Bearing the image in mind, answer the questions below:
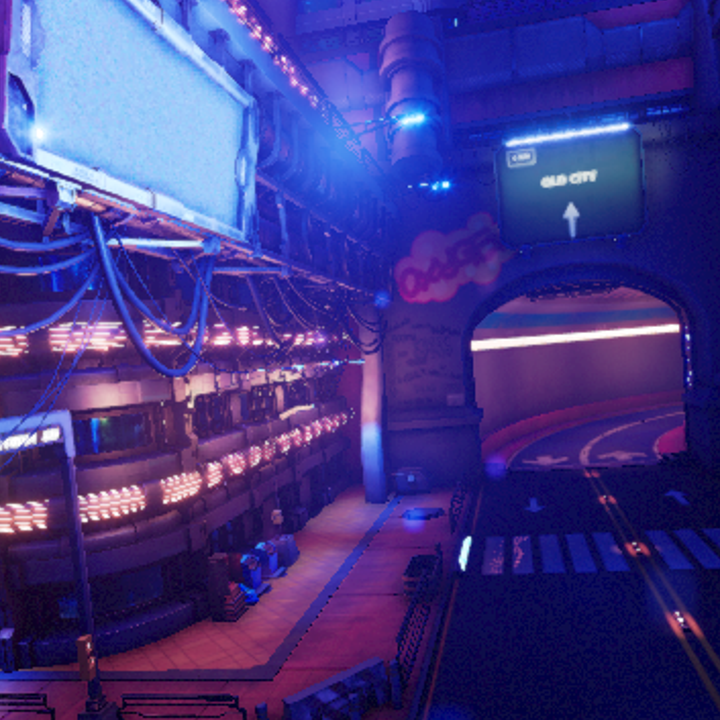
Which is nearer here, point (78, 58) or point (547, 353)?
point (78, 58)

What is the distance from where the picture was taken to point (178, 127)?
12.0 m

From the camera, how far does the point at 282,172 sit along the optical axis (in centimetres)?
1988

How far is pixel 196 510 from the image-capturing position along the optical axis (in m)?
22.0

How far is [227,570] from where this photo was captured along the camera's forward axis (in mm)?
19953

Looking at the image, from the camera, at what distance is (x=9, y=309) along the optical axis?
18327 mm

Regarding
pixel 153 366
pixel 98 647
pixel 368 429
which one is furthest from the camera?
pixel 368 429

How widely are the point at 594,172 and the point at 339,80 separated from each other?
15972mm

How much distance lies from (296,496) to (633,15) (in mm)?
31926

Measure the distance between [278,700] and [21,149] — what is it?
12626mm

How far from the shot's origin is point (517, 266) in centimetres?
3614

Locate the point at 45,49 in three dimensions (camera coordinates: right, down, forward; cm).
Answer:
(-394, -389, 873)

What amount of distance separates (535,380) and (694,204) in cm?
2683

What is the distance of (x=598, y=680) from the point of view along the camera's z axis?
1454cm

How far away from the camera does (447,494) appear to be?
34.8 metres

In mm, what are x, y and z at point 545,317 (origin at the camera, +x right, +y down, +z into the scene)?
(16853, -3676, 58134)

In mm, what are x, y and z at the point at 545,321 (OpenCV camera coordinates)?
(17041, -3347, 58764)

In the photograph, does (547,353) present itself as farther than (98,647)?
Yes

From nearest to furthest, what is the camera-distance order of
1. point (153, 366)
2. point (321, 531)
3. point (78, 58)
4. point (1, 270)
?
point (78, 58)
point (1, 270)
point (153, 366)
point (321, 531)

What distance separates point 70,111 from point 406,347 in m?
29.3

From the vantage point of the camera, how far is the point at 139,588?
1975 cm

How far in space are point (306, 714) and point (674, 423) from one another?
49763 millimetres
